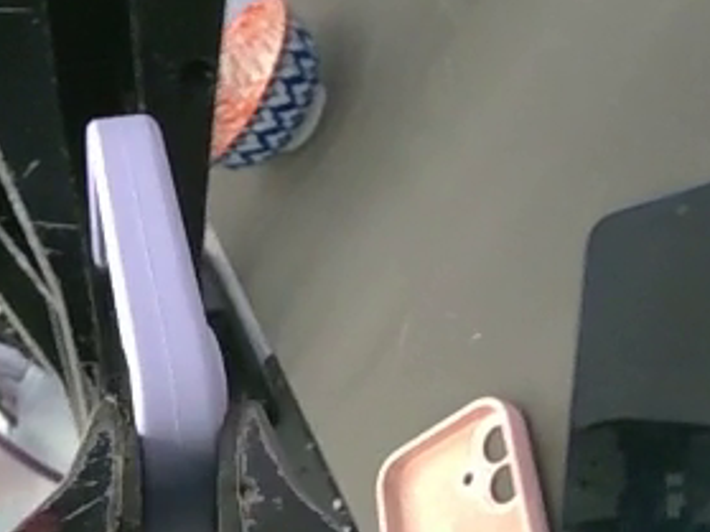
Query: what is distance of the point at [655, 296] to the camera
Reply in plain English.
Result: It's 36.1cm away.
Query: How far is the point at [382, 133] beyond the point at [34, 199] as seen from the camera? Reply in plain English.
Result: by 37.9cm
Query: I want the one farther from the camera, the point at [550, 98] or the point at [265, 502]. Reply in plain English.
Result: The point at [550, 98] is the farther one.
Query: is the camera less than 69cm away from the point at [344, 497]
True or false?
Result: True
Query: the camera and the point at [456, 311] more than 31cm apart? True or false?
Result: True
